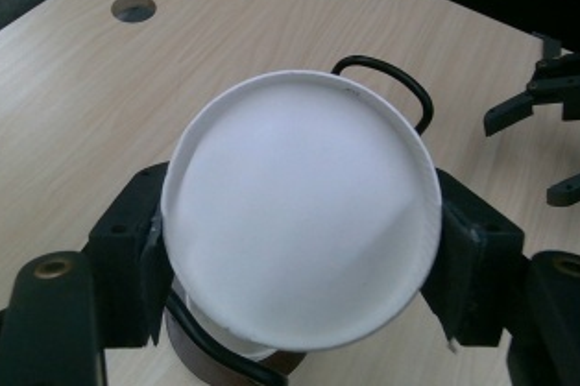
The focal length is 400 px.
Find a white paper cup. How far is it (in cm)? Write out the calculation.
Position in the image: (302, 187)
Opposite edges: (161, 210), (440, 210)
Size in the image = 440 - 161 = 279 px
Physical size ≈ 5.5 cm
Distance = focal length · physical size / size in the image = 400 · 5.5 / 279 = 7.9 cm
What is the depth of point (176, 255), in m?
0.080
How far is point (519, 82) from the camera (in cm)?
43.5
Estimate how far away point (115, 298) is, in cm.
7.1
